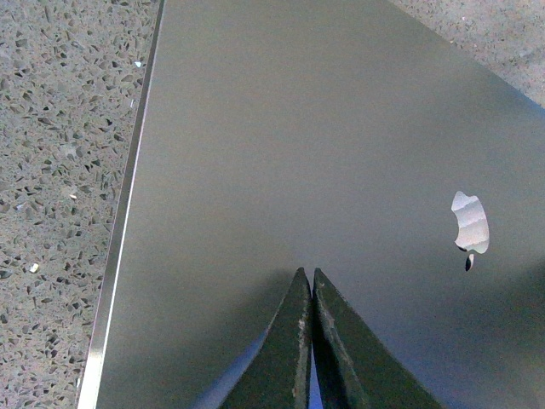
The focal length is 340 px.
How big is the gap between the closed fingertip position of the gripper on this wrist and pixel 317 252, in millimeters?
12

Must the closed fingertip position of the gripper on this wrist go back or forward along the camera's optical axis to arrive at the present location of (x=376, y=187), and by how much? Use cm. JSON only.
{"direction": "forward", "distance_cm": 2.1}

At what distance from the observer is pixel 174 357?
0.297ft

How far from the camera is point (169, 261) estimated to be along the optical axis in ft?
0.31

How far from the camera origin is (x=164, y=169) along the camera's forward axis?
4.00 inches

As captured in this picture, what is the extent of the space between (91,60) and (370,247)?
113mm

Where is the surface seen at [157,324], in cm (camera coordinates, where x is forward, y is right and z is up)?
(9.2, -3.1, -3.1)

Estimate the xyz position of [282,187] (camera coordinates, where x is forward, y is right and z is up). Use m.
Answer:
(0.106, 0.003, 0.007)

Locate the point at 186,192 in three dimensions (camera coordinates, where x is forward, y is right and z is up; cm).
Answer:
(9.9, -2.5, 0.5)

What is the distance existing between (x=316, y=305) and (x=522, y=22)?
0.930ft

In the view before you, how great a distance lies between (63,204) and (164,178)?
0.122ft

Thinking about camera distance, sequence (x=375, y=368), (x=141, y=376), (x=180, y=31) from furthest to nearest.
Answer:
(x=180, y=31) → (x=141, y=376) → (x=375, y=368)

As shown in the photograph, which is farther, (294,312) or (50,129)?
(50,129)

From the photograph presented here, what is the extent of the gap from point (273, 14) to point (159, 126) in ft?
0.18

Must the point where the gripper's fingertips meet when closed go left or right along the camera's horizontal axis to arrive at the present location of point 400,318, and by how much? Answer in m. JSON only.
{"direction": "right", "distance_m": 0.037}

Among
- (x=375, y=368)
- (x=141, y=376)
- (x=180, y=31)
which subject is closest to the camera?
(x=375, y=368)

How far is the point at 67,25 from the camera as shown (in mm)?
108

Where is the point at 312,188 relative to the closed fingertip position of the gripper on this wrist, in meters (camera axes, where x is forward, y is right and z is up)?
(0.009, 0.004, 0.028)

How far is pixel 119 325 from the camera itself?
0.304 ft

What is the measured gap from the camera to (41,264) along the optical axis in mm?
107

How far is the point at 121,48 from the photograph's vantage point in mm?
114

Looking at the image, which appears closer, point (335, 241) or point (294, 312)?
point (294, 312)

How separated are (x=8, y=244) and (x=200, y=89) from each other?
0.08 metres

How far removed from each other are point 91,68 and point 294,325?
104mm

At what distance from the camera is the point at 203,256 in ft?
0.32

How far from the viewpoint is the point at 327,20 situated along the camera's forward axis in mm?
125

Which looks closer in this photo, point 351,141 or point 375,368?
point 375,368
